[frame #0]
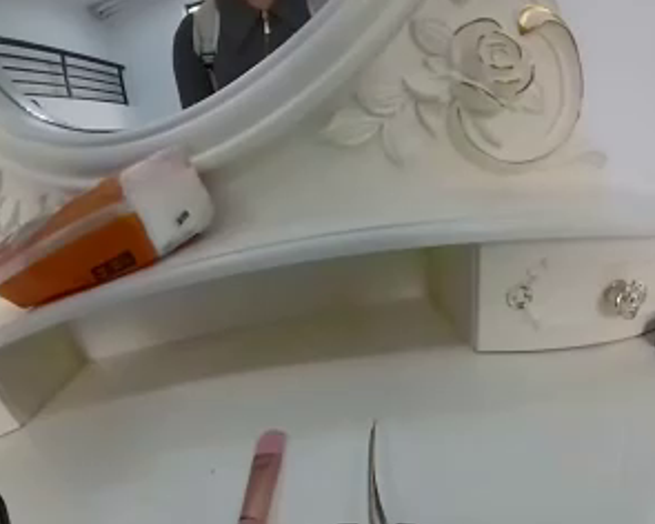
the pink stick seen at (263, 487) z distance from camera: 0.128 m
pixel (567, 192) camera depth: 0.256 m
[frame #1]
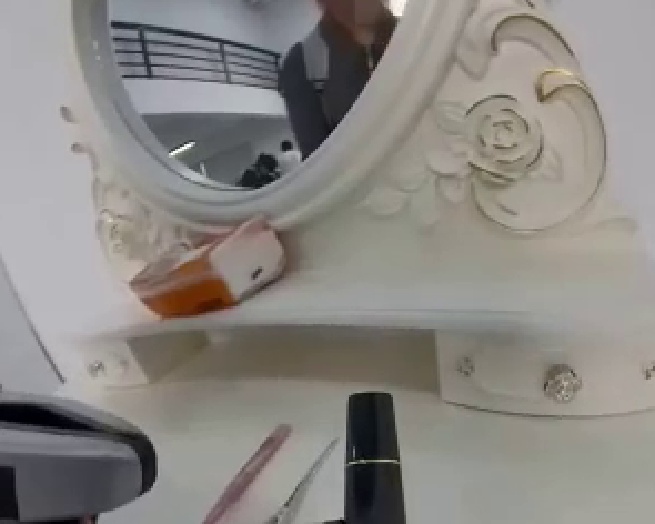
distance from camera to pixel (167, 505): 0.205 m
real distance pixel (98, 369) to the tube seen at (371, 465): 0.484 m
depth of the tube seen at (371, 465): 0.103 m
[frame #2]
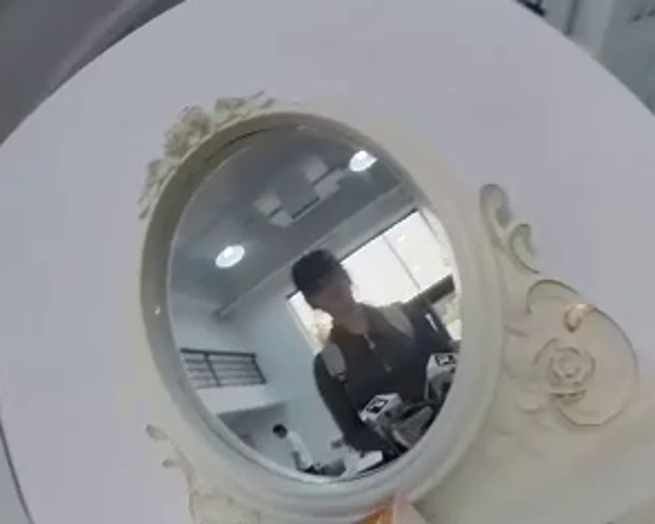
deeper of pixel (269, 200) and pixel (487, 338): pixel (269, 200)
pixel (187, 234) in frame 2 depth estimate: 0.589 m
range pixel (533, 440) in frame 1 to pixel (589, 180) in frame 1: 0.211 m
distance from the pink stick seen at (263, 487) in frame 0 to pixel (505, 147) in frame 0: 0.290 m
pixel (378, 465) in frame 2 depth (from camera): 0.348 m
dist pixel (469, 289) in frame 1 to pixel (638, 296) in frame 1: 0.116 m
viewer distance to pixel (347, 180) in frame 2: 0.495 m
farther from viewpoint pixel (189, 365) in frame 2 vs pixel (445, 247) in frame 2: pixel (189, 365) in frame 2
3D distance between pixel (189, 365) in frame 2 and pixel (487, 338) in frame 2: 0.443 m
